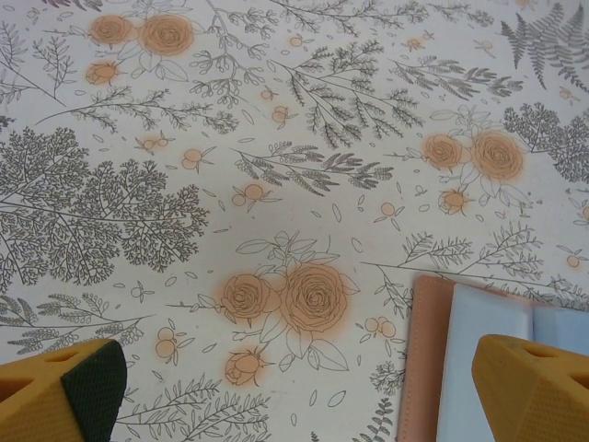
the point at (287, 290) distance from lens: 8.7 inches
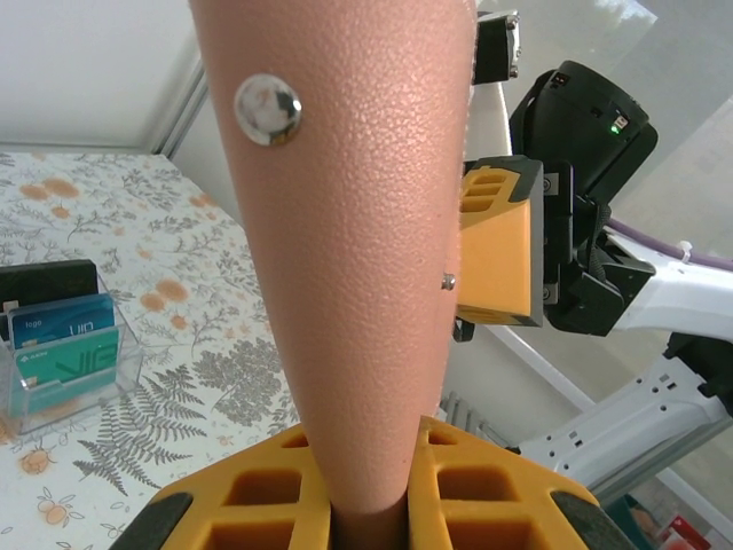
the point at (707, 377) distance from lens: 16.2 inches
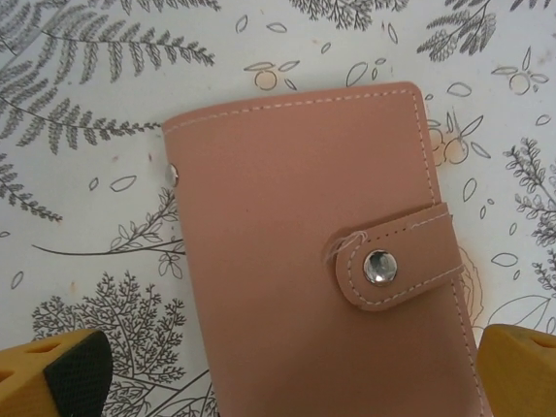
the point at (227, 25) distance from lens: 5.2 inches
